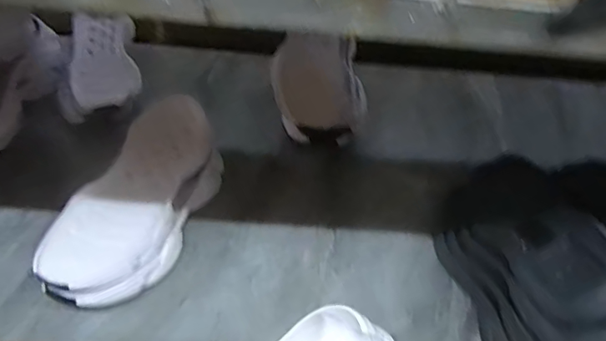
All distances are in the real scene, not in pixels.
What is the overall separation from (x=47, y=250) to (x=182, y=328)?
0.161 metres

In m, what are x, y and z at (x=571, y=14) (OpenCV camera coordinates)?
(0.146, -0.085, 0.275)

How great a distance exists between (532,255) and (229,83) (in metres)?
0.554

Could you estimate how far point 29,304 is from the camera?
0.529 m

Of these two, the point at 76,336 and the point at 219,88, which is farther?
the point at 219,88

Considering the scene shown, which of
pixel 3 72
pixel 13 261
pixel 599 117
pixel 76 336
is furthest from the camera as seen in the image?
pixel 599 117

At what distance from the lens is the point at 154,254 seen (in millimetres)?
563

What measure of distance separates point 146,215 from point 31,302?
0.146 m

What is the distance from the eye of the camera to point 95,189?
579mm

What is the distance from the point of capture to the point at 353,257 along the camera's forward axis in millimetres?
619

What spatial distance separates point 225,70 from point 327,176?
31.1cm

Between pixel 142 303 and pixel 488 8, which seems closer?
pixel 488 8

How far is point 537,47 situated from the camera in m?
0.289

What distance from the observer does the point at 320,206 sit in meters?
0.724

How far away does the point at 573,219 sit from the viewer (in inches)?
20.13

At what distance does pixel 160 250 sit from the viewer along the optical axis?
0.570 m

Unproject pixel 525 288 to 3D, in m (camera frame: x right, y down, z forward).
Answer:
(0.220, 0.117, 0.499)

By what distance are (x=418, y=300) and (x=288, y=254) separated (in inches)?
6.39

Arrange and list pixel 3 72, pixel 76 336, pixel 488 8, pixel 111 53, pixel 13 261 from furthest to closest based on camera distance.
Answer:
pixel 111 53, pixel 3 72, pixel 13 261, pixel 76 336, pixel 488 8

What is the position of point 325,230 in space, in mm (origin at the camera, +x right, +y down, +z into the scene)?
(29, 78, 657)

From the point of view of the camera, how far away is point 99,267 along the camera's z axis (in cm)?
53.3

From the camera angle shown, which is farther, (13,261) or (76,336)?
(13,261)

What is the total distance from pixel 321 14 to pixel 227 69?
26.28 inches
